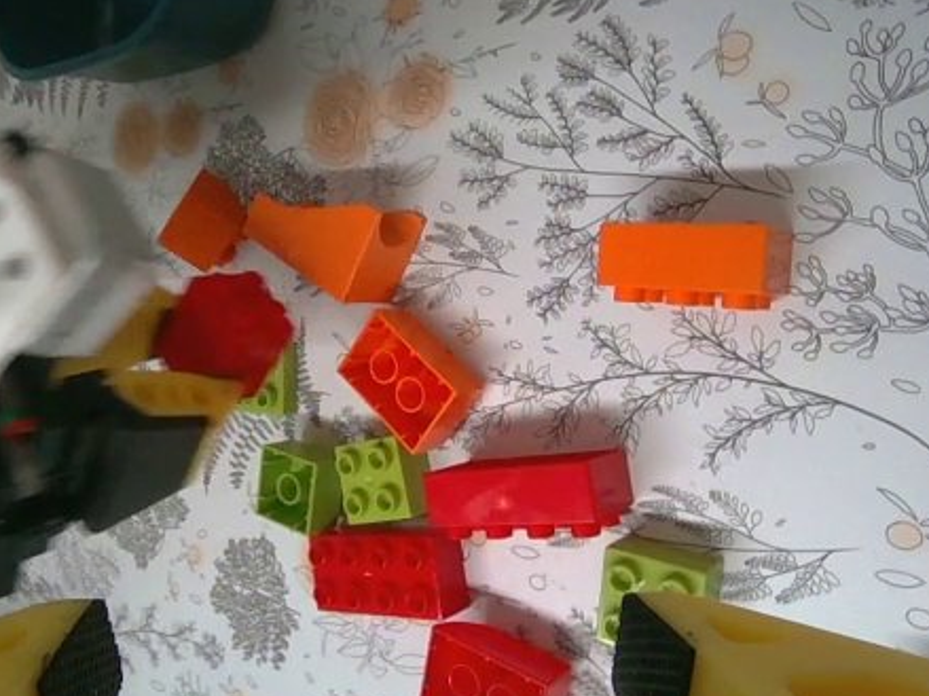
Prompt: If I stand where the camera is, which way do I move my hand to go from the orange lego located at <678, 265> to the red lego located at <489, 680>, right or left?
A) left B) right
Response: A) left

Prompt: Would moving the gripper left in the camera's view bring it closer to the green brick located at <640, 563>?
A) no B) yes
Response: A) no

